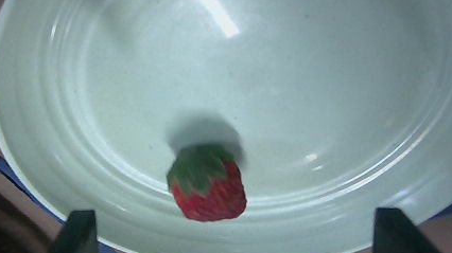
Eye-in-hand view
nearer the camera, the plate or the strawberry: the plate
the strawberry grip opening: 3.2 centimeters
